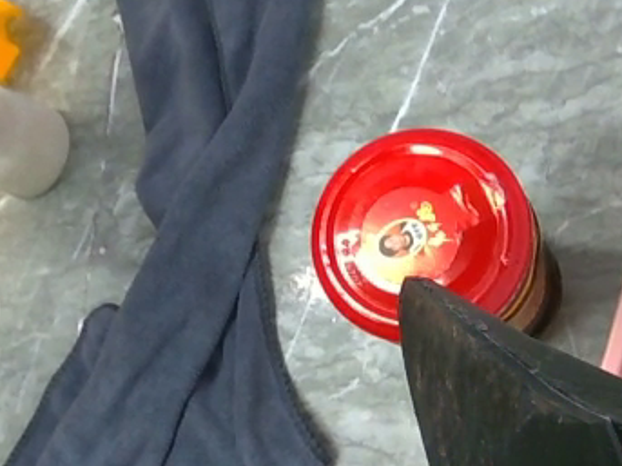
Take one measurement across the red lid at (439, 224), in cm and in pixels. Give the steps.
Real size ≈ 6.4 cm
Edges: (315, 259), (526, 201)
Apparent size = √((526 - 315)² + (259 - 201)²) = 219 px
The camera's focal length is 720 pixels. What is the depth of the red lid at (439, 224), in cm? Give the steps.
Distance = focal length × real size / apparent size = 720 × 6.4 / 219 = 21.0 cm
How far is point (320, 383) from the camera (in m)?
0.354
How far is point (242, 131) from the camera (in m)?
0.380
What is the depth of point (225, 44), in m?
0.417
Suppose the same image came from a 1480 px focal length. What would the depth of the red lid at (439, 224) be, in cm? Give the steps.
Distance = focal length × real size / apparent size = 1480 × 6.4 / 219 = 43.3 cm
